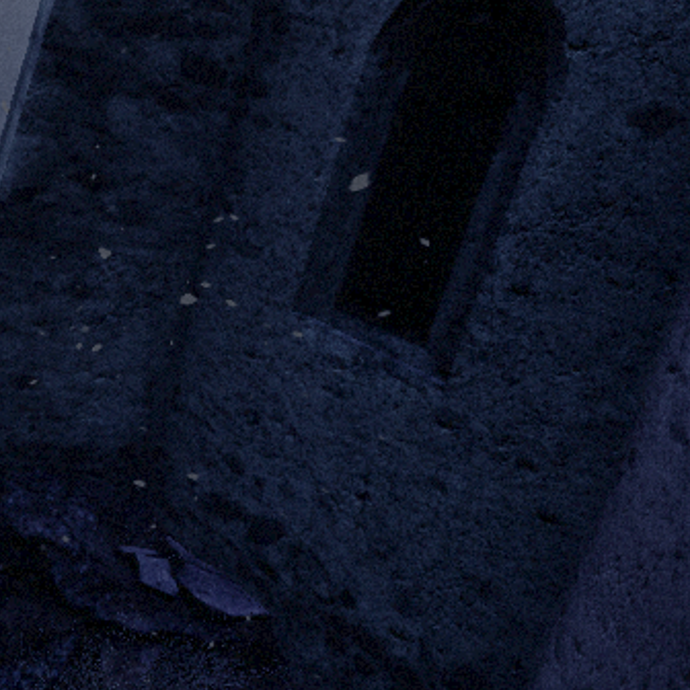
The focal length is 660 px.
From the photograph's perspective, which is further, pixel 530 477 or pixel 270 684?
pixel 270 684

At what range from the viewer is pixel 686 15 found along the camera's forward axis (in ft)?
8.59

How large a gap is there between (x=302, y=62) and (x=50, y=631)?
325 cm

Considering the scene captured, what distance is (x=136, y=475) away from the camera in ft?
14.6

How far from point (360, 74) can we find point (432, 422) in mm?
1831

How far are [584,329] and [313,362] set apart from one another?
140 centimetres

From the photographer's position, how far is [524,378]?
3045 millimetres

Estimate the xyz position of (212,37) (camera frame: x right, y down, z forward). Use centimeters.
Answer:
(-76, -175, 351)

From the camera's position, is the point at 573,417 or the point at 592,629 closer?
the point at 592,629

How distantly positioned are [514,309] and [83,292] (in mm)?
2352

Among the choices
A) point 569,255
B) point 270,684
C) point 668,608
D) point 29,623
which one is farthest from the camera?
point 270,684

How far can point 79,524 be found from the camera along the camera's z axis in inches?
144

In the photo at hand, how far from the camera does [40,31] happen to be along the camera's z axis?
3185mm

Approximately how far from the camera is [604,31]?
9.10ft

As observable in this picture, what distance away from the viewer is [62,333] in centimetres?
368

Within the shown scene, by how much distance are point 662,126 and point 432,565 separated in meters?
2.20

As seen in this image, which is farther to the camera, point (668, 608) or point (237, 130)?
point (237, 130)

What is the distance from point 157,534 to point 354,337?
193 centimetres

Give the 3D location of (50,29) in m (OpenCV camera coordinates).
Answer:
(-1.49, -1.60, 3.03)

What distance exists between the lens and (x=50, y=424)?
12.6 feet

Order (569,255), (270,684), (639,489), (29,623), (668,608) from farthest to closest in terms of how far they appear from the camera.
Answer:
(270,684) > (29,623) > (569,255) > (639,489) > (668,608)

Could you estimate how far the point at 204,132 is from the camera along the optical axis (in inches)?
145

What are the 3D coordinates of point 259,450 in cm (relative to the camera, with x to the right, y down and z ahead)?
(-52, 59, 387)
